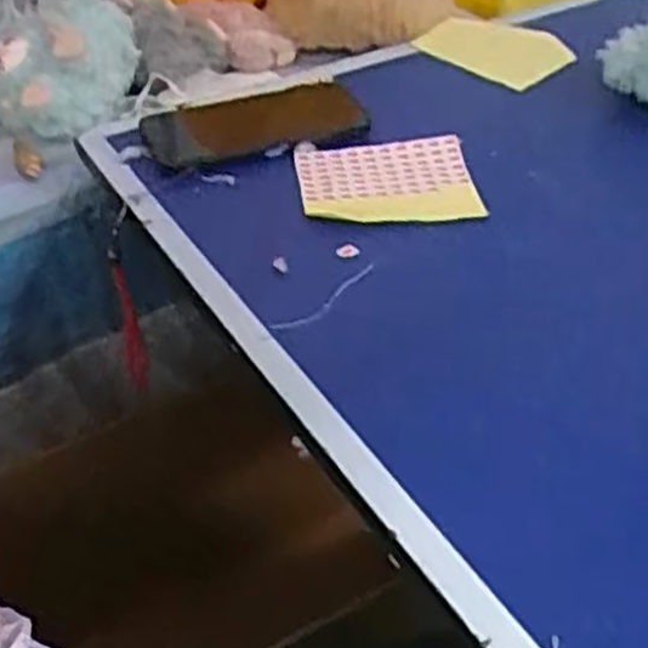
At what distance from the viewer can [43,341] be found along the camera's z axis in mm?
724

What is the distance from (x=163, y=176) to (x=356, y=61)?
0.835ft

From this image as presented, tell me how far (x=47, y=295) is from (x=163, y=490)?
244 millimetres

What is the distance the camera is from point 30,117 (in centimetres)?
72.7

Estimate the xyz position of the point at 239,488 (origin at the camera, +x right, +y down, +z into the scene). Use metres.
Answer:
(-0.080, 0.155, 0.861)

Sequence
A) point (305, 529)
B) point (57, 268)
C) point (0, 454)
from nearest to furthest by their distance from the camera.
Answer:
point (57, 268)
point (0, 454)
point (305, 529)

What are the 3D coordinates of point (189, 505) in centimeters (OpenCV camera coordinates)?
(-12.7, 17.2, 86.3)

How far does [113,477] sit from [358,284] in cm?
38.2

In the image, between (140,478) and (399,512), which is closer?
(399,512)

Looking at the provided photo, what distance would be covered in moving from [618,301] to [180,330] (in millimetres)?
349

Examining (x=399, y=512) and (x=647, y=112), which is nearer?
(x=399, y=512)

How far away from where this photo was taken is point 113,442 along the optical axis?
814mm

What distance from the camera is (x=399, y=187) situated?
659mm

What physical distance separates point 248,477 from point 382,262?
0.351 metres

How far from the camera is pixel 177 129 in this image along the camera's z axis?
66.8 centimetres

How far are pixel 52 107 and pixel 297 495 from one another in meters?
0.410

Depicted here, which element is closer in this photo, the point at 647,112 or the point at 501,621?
the point at 501,621

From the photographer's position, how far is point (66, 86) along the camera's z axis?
700mm

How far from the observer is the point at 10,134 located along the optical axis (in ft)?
2.423

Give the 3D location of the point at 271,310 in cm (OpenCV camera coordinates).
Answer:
(-3.2, -0.8, 54.5)

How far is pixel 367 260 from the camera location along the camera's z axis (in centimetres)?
57.7

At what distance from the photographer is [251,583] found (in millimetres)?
876

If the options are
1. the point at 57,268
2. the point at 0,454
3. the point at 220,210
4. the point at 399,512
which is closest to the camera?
the point at 399,512
